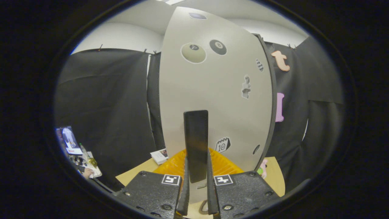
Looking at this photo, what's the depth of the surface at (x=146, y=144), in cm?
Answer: It's about 107.0 cm away.
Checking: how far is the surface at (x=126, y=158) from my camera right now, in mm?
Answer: Roughly 869 mm from the viewpoint.
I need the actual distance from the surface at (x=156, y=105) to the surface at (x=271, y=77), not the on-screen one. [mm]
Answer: Roughly 1106 mm.
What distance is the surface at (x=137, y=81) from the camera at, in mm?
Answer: I'd estimate 957 mm.
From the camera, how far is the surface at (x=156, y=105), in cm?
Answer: It's 108.0 cm away.
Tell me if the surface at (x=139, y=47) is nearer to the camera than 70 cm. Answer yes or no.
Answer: No
